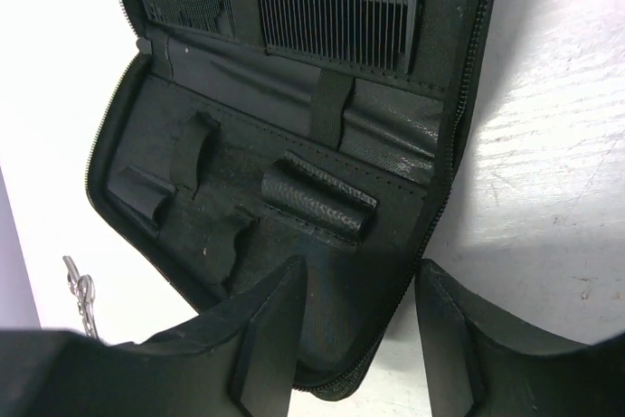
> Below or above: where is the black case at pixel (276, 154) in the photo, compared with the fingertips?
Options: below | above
above
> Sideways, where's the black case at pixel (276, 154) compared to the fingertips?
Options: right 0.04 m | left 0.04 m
left 0.04 m
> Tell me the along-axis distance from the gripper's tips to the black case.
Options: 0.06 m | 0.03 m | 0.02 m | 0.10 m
0.06 m
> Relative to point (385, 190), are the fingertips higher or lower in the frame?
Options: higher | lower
lower
